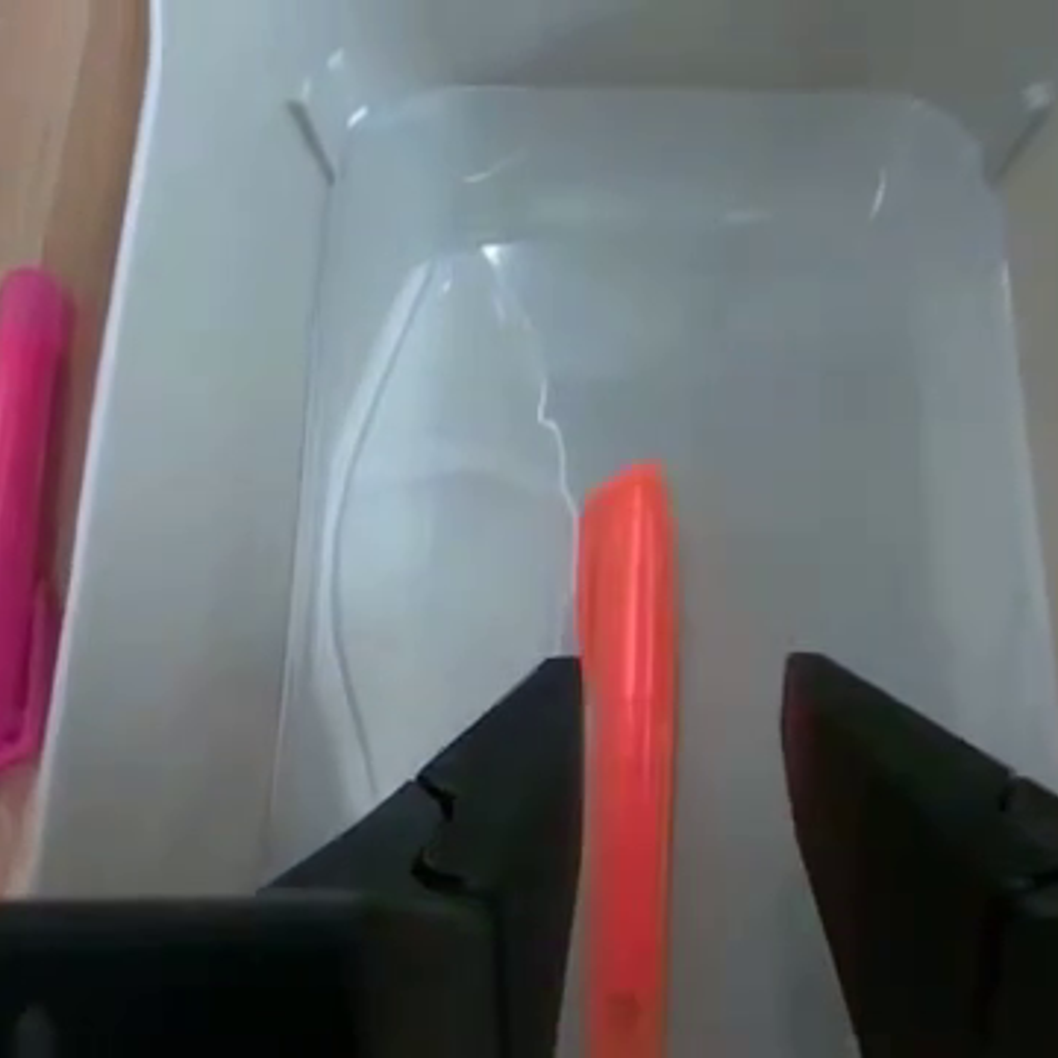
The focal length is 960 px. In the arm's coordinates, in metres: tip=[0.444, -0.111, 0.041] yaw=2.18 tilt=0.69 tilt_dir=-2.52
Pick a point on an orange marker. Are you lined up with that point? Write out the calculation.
Orange marker: at (624, 706)
Where the gripper would land if lowered straight down: (684, 722)
Offset right in the picture ≈ -0.008 m
Offset up in the picture ≈ 0.002 m
Picture right, in the arm's axes = (cos(yaw), sin(yaw)) = (cos(2.18), sin(2.18)) = (-0.572, 0.820)
Picture up, in the arm's axes = (-sin(yaw), cos(yaw)) = (-0.820, -0.572)
Move = offset right × picture right + offset up × picture up = -0.008 × (-0.572, 0.820) + 0.002 × (-0.820, -0.572) = (0.003, -0.008) m
New position = tip + move = (0.444, -0.111) + (0.003, -0.008) = (0.447, -0.119) m
Length of the move = √(0.003² + (-0.008)²) = 0.009 m
Lined up (within 0.02 m)? 0.009 < 0.02, so yes
